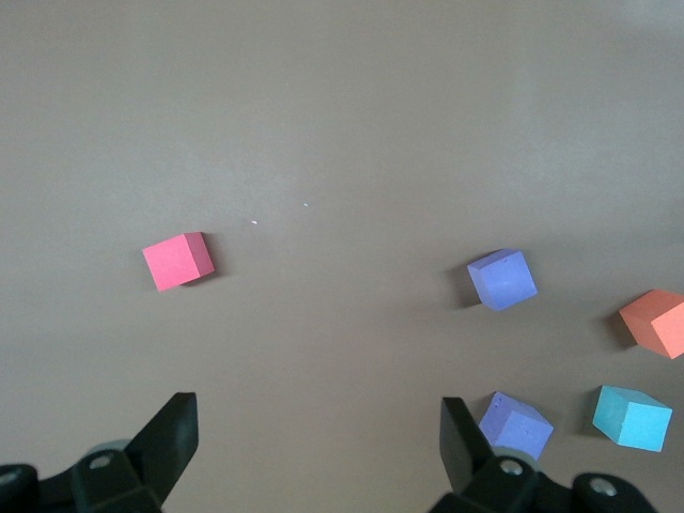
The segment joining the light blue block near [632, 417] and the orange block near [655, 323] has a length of 13.0 centimeters.
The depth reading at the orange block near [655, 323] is 52.8 centimeters.
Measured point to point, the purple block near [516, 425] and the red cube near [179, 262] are 49.2 centimeters apart.
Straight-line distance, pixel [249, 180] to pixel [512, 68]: 38.9 centimeters.
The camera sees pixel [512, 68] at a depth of 55.7 centimeters.
